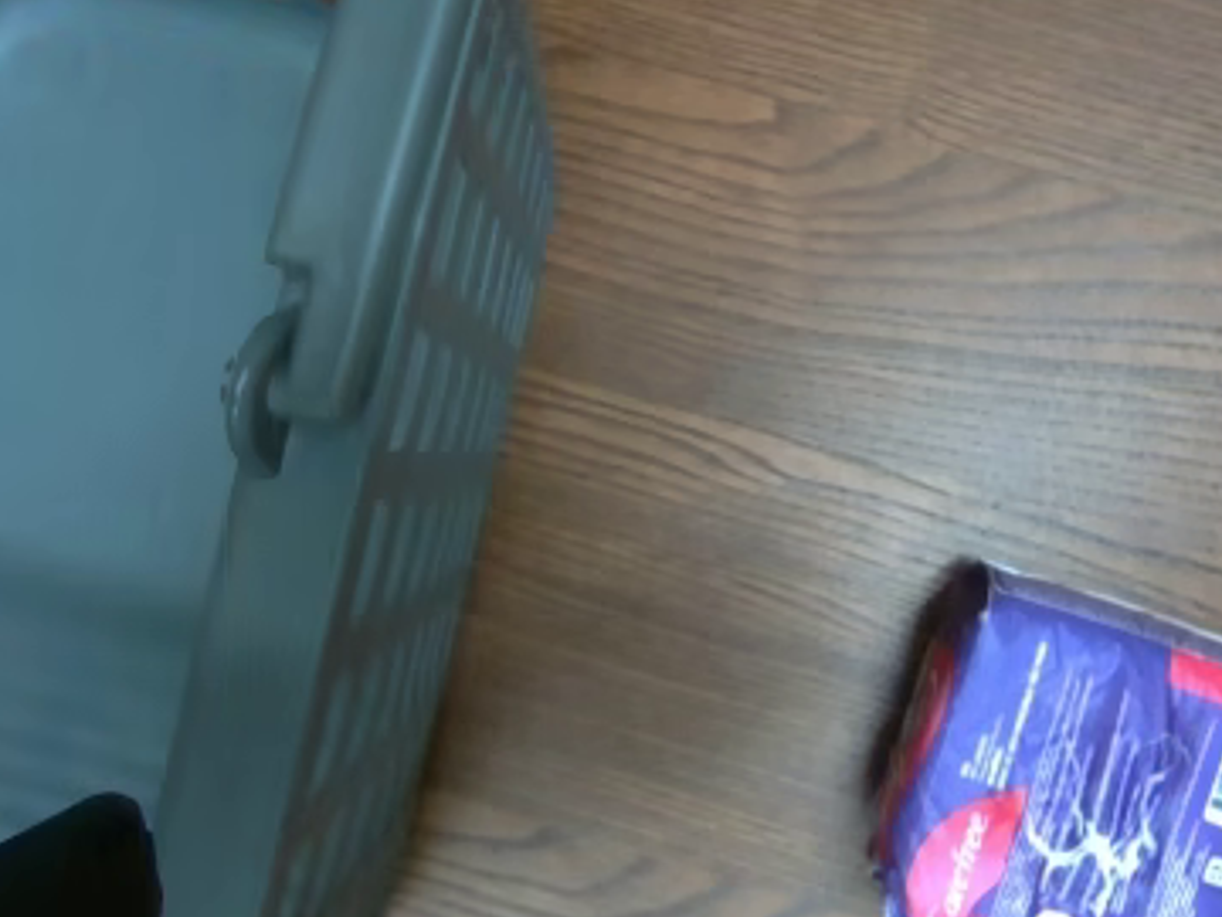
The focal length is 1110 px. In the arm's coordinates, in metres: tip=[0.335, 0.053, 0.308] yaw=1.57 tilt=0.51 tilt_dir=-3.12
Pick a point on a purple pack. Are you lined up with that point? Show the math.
Purple pack: pixel (1104, 748)
Going straight down, the gripper lands at: (721, 603)
Gap right in the picture ≈ 0.122 m
Gap up in the picture ≈ -0.041 m
Picture right, in the arm's axes = (cos(yaw), sin(yaw)) = (cos(1.57), sin(1.57)) = (0.001, 1.000)
Picture up, in the arm's axes = (-sin(yaw), cos(yaw)) = (-1.000, 0.001)
Move = gap right × picture right + gap up × picture up = 0.122 × (0.001, 1.000) + (-0.041) × (-1.000, 0.001) = (0.041, 0.122) m
New position = tip + move = (0.335, 0.053) + (0.041, 0.122) = (0.376, 0.175) m
Distance to move = √(0.041² + 0.122²) = 0.129 m
Lined up (within 0.02 m)? 0.129 ≥ 0.02, so no
